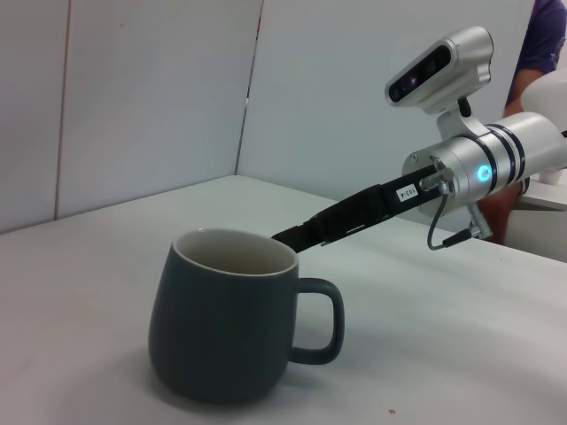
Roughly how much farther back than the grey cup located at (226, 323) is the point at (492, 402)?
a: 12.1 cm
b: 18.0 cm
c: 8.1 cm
c
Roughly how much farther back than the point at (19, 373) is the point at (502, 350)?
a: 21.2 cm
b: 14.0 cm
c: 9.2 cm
b
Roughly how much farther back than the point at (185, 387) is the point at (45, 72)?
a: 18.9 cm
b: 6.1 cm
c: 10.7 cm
a
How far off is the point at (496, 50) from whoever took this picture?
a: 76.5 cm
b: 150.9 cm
a
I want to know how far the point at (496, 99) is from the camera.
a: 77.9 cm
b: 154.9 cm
a
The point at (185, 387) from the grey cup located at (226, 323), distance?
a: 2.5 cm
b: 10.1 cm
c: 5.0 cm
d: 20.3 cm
c
